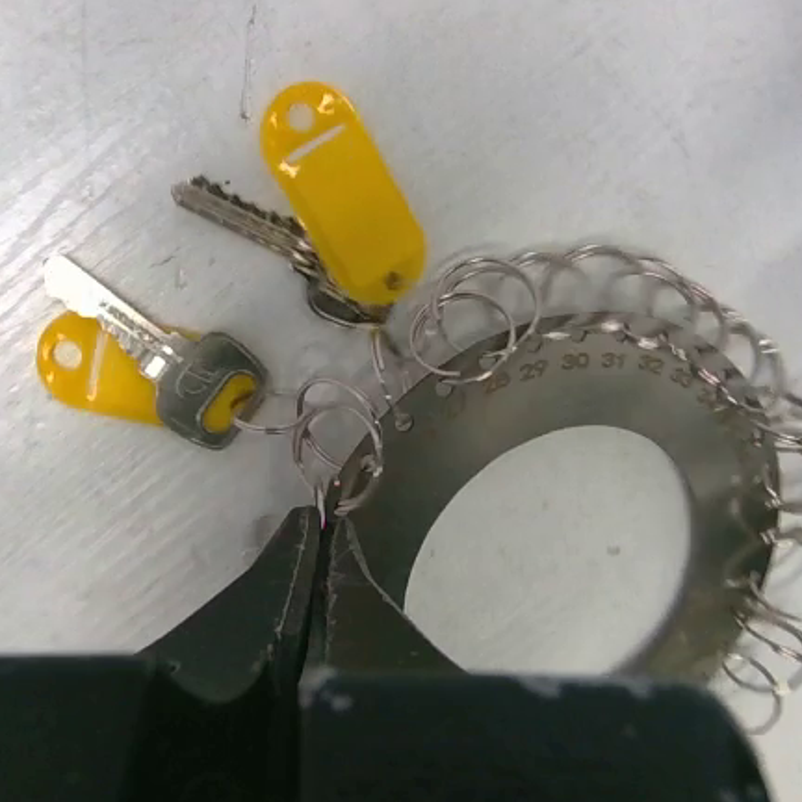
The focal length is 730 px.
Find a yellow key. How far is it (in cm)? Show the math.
Pixel: (325, 164)
Opposite edges: (285, 89), (398, 294)
Apparent span = sqrt((398 - 285)^2 + (294 - 89)^2) = 234 px
Physical span: about 4.8 cm
Depth = focal length * physical span / apparent span = 730 * 4.8 / 234 = 15.0 cm
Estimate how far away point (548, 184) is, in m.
0.17
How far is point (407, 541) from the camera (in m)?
0.18
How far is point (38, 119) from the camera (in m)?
0.14
